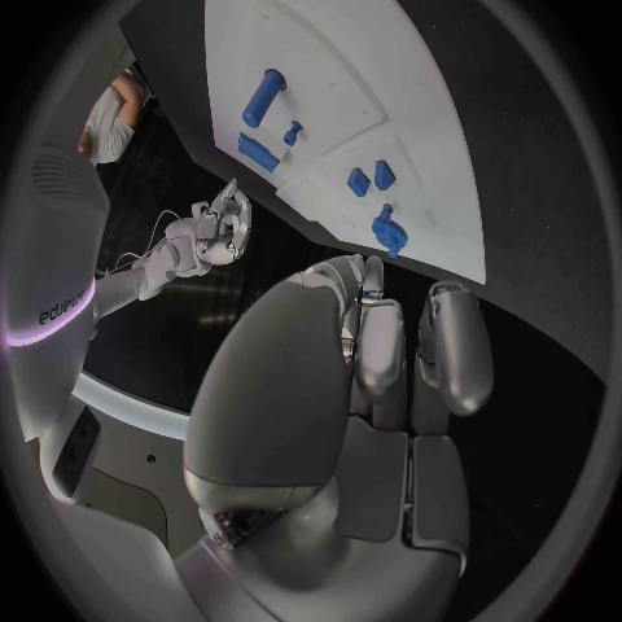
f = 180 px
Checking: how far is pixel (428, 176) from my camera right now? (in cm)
The depth is 12.9 centimetres.

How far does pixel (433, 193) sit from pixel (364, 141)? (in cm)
The distance is about 8.1 centimetres.

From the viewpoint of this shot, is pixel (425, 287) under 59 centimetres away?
Yes

